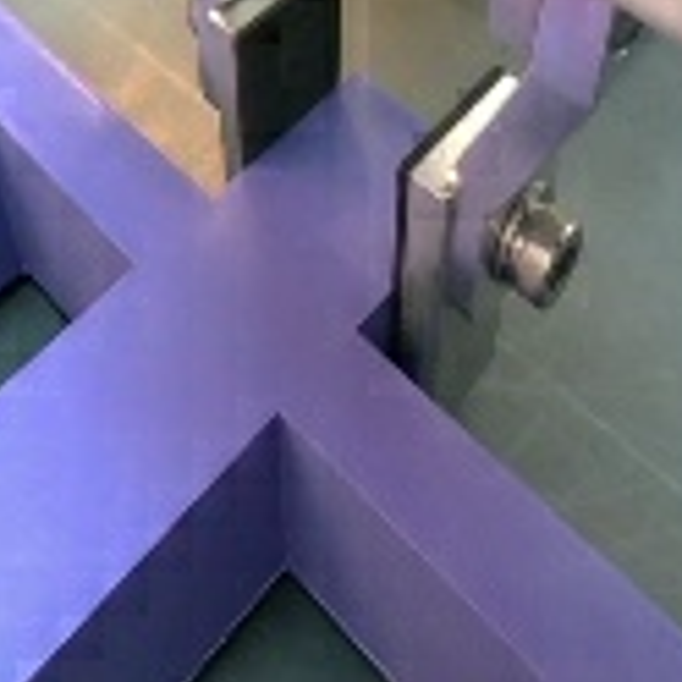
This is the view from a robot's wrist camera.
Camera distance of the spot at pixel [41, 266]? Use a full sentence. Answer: The spot at pixel [41, 266] has a depth from the camera of 0.173 metres.
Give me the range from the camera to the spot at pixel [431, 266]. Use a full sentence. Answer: The distance from the camera to the spot at pixel [431, 266] comes out to 0.126 metres.
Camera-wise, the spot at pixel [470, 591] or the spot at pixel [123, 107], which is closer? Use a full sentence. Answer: Checking the spot at pixel [470, 591] against the spot at pixel [123, 107], the one with less depth is the spot at pixel [470, 591].
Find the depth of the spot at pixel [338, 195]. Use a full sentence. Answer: Along the camera's viewing axis, the spot at pixel [338, 195] is 0.146 metres out.
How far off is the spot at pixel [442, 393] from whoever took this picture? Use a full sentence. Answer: Measured from the camera, the spot at pixel [442, 393] is 0.144 metres away.
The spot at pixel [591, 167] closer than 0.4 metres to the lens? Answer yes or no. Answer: yes
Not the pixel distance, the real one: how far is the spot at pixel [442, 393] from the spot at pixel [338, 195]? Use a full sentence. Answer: The straight-line distance between the spot at pixel [442, 393] and the spot at pixel [338, 195] is 0.030 metres.
